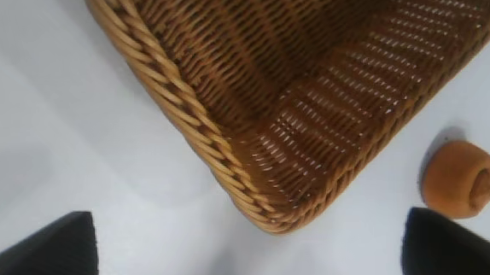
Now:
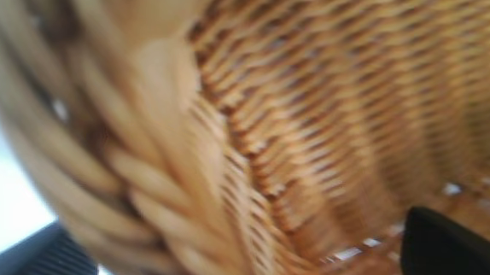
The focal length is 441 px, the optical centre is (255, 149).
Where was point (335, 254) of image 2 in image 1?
[240, 120]
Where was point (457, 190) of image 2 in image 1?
[306, 74]
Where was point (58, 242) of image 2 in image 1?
on the gripper
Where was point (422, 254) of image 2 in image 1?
on the gripper
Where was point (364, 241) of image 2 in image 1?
[256, 110]
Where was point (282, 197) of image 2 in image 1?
[199, 86]
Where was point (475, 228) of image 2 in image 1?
[315, 89]
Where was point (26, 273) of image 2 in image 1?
on the gripper
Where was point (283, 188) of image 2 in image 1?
[199, 80]
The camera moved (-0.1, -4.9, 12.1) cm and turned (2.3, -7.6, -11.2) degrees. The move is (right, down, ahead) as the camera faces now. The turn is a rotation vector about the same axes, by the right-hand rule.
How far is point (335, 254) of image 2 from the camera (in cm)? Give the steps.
Match in image 1: (240, 120)
Lens distortion: small
Without the rotation = (240, 120) rotated by (-2.3, 7.6, 11.2) degrees = (302, 141)
Shift in y = 141 - 254 = -113 px
Pixels from centre = 141 - 149 = -8 px
Depth = (focal length * move down - pixels from centre * move ahead) / shift = (441 * (-4.9) - (-8) * 12.1) / (-113) = (-2160.9 - (-96.8)) / (-113) = -2064.1 / (-113) = 18.3 cm
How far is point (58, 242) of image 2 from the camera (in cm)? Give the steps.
Match in image 1: it moves with the camera, so can't triangulate
Depth by eye ≈ 10.2 cm
